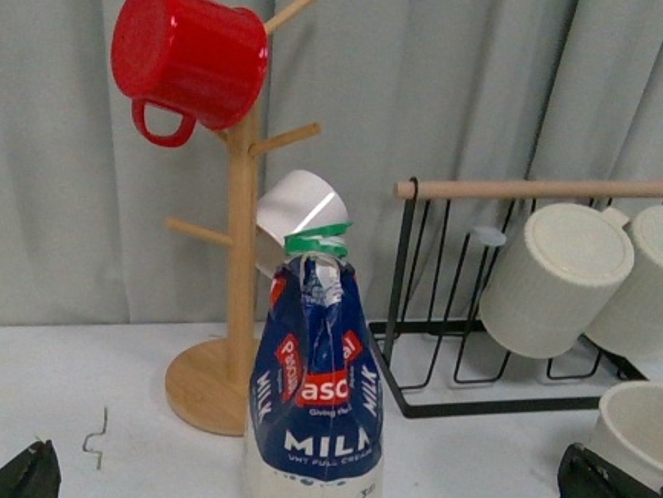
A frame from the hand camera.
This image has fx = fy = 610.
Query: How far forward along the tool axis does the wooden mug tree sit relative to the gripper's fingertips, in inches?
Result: About 13.5 inches, forward only.
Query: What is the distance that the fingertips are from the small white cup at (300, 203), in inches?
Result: Around 15.0 inches to the small white cup at (300, 203).
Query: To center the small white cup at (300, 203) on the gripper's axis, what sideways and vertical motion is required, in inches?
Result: The in-plane displacement from the gripper axis to the small white cup at (300, 203) amounts to 1.4 inches to the right and 3.4 inches down.
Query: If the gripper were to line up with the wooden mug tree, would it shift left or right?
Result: I'm going with left.
